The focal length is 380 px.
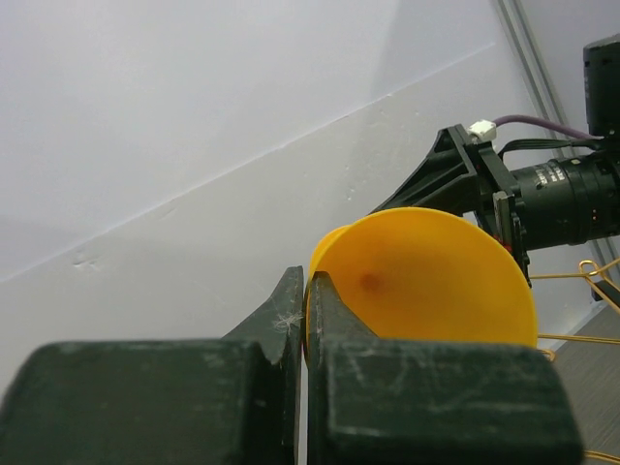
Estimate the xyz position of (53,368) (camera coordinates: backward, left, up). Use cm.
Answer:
(-3.2, 2.2, -1.1)

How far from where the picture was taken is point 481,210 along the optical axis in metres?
0.229

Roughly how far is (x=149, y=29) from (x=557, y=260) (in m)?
0.836

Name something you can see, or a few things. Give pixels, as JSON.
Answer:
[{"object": "wine glass", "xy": [436, 271]}]

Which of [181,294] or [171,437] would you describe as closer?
[171,437]

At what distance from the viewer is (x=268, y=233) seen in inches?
22.87

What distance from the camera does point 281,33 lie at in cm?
58.6

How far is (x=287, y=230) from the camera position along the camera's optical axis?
58.9 cm

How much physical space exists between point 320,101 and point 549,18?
448mm

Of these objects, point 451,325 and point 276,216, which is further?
point 276,216

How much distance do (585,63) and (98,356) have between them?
0.273 meters

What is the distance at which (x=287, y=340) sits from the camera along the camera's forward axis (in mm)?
79

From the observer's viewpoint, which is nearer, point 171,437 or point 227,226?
point 171,437

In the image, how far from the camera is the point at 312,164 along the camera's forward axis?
1.975 feet

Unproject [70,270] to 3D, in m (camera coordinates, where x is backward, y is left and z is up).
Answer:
(-0.499, 0.318, -0.048)

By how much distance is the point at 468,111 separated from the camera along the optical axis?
27.24 inches

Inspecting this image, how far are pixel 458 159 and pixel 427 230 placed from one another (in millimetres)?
136

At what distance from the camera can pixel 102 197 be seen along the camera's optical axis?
51.1 cm
